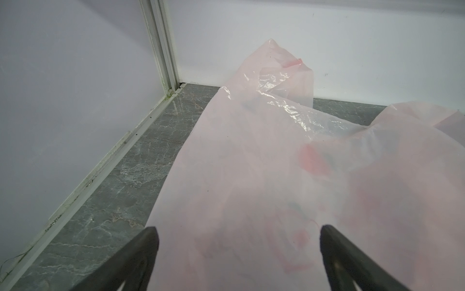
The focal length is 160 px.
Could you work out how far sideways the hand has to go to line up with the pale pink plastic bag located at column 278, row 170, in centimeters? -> It's 6.8 centimeters right.
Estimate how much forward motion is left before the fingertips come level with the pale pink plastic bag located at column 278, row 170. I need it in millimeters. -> That'd be 142 millimeters.
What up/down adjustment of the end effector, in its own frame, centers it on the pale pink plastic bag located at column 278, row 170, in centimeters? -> Move the gripper 5.8 centimeters down.
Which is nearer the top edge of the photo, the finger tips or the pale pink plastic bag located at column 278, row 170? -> The pale pink plastic bag located at column 278, row 170 is closer to the top edge than the finger tips.
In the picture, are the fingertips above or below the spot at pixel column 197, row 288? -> The fingertips appear above the spot at pixel column 197, row 288 in the picture.
